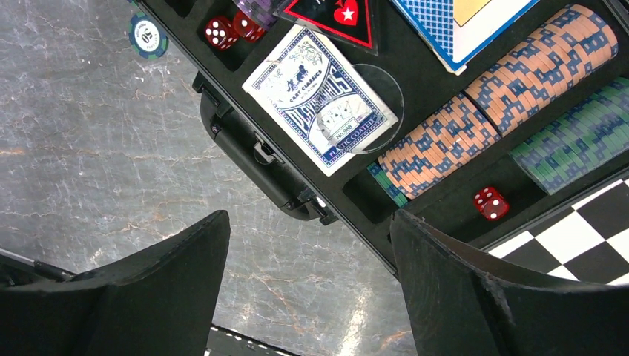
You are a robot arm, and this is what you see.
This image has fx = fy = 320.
Input: Report the depth value at the red die at (248, 29). (Unit: mm)
Output: about 225 mm
Input: Report the depth value at the red dice at (492, 205). (Unit: mm)
Output: about 229 mm
Input: Report the depth value at the case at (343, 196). (Unit: mm)
Output: about 246 mm
Input: Report the depth value at the checkered board at (572, 248). (Unit: mm)
Output: about 271 mm
Input: How should I move, left or right, to get my gripper in line with the red die at (248, 29)?
Output: left
Input: Is the pointing axis of your fingers within 30 mm of the case? (Y/N)
Output: N
Input: How far do I need to slide sideways to line up with the red dice at (492, 205)? (Unit: mm)
Output: 130 mm to the right
